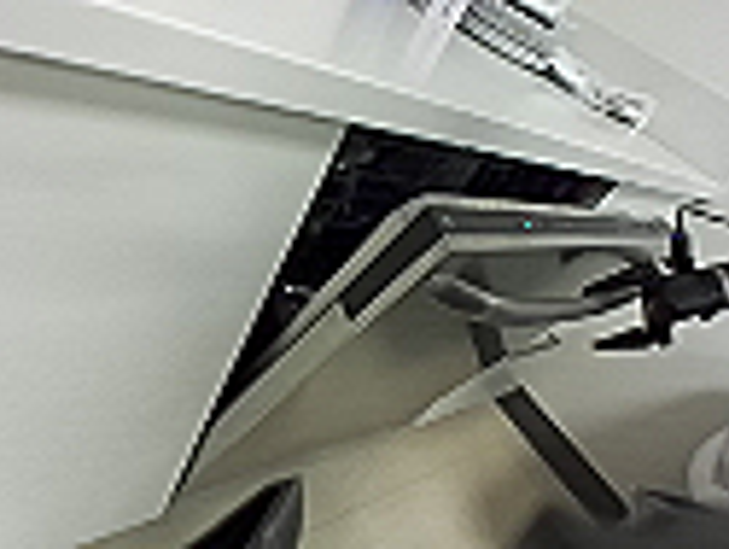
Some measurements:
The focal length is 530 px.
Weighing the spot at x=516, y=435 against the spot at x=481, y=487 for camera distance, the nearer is the spot at x=481, y=487.
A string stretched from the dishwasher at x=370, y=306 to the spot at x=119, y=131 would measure 28 centimetres.
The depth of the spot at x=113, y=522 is 81 centimetres.
